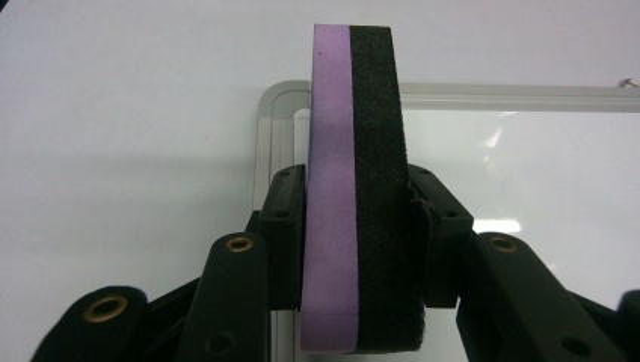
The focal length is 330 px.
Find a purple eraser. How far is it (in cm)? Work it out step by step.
Position in the image: (329, 276)
Endpoints: (307, 189), (355, 189)
Size in pixels = 355 - 307 = 48 px
Actual size ≈ 1.2 cm
Distance from the camera = focal length * actual size / size in pixels = 330 * 1.2 / 48 = 8.2 cm
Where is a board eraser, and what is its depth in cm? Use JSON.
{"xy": [361, 306], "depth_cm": 7.4}
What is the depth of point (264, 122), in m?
0.158
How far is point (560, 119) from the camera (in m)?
0.172
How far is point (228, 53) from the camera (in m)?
0.195
